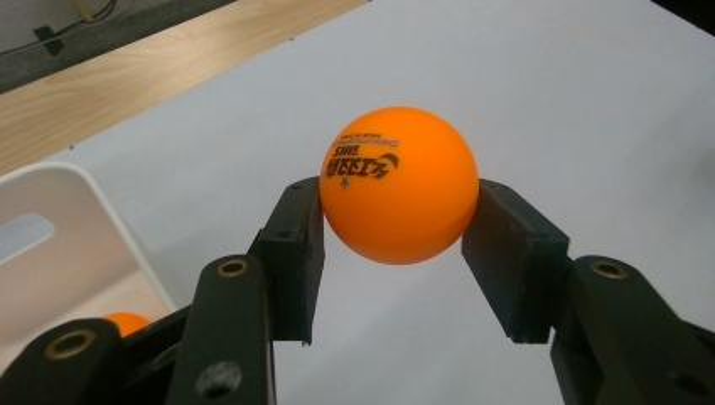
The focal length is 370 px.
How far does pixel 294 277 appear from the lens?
72mm

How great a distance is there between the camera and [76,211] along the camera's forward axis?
17.8 centimetres

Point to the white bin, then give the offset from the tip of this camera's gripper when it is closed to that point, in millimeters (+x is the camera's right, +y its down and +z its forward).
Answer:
(76,220), offset (-150, 7, 69)

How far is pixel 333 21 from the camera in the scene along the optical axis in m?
0.362

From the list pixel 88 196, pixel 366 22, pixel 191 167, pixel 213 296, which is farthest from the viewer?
pixel 366 22

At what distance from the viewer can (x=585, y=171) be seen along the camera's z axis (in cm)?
30.9

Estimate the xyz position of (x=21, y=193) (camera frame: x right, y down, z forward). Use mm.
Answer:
(-143, -4, 155)

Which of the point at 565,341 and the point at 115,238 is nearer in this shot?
the point at 565,341

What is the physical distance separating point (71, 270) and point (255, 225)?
0.343 feet

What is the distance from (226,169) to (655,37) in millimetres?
478

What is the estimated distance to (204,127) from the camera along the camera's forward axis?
0.288 m

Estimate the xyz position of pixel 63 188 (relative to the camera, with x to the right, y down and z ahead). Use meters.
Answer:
(-0.132, -0.007, 0.163)

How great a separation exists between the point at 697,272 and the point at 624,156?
0.352 feet

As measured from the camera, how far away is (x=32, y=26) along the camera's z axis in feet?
4.170

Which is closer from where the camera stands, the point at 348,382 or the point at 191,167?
the point at 348,382

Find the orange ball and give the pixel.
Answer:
(398, 183)

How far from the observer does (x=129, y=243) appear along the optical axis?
0.141m

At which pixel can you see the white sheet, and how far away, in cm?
(548, 102), 34.2 cm

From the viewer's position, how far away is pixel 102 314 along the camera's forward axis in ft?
0.701

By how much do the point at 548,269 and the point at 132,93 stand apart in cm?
36.1
